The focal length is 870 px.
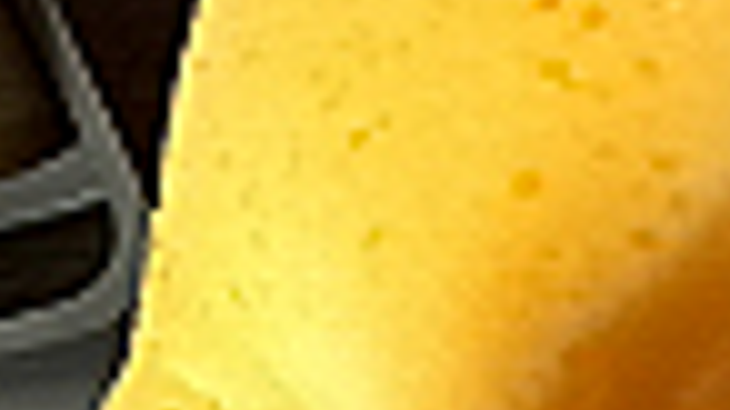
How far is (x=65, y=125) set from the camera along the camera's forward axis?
8.09 inches

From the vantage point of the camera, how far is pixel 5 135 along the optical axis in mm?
190

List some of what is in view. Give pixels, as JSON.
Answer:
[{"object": "sponge", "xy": [645, 105]}]

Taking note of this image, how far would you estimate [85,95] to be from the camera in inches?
7.65

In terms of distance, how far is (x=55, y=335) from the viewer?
0.758 feet

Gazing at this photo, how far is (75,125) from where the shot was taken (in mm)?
207

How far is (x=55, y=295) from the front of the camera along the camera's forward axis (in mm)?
235

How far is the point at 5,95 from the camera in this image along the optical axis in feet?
0.62
